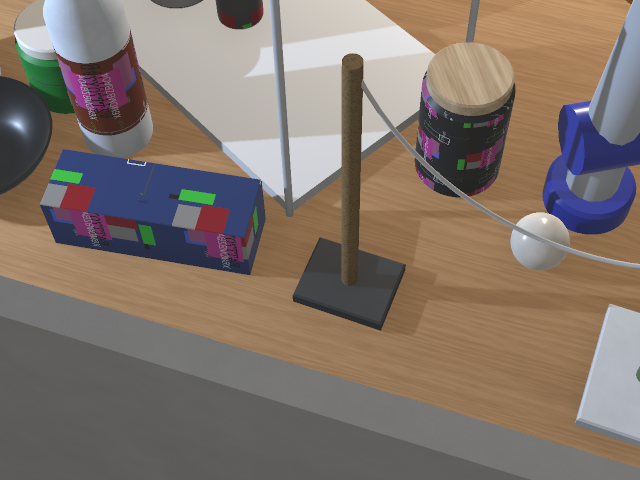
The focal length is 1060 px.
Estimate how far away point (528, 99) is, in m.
1.166
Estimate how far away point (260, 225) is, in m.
1.061
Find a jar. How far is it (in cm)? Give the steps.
Position in the image: (464, 117)
Edge pixels: (449, 181), (478, 43)
Size in pixels = √((478 - 449)² + (181 - 43)²) = 141 px
True size ≈ 14.2 cm
Depth = focal length · true size / size in pixels = 1060 · 14.2 / 141 = 106.8 cm
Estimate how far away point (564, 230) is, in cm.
101.5
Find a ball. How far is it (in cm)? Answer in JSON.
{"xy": [536, 250], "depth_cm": 100.7}
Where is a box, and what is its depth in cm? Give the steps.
Position in the image: (155, 211)
Edge pixels: (45, 192), (262, 228)
Size in pixels = √((262 - 45)² + (228 - 192)²) = 220 px
True size ≈ 21.3 cm
Depth = focal length · true size / size in pixels = 1060 · 21.3 / 220 = 102.6 cm
